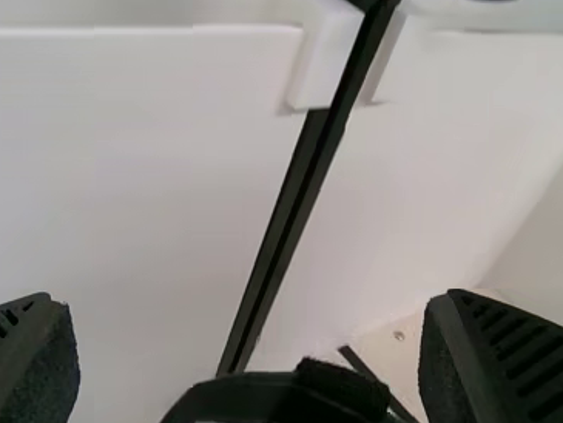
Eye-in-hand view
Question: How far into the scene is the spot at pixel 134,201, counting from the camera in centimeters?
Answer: Approximately 35.5 centimetres

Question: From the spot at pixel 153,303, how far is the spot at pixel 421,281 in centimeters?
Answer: Approximately 38.8 centimetres

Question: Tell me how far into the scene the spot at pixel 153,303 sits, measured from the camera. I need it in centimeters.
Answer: Approximately 43.1 centimetres

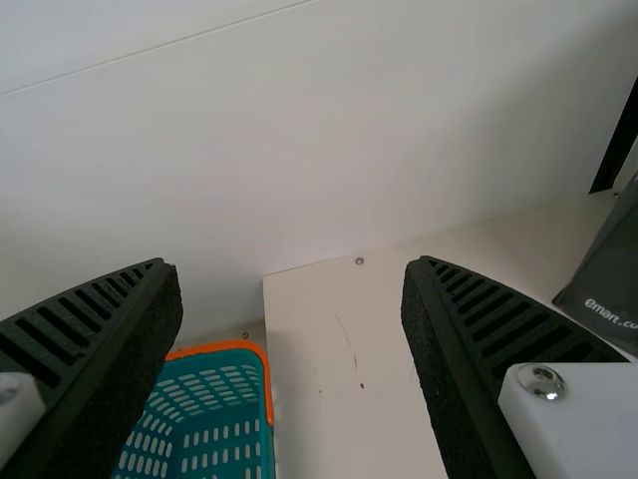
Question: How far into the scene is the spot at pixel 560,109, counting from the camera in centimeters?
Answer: Approximately 53.2 centimetres

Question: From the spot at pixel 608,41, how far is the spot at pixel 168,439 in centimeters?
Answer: Approximately 82.3 centimetres

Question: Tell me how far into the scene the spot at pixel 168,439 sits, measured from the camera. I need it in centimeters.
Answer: Approximately 60.7 centimetres

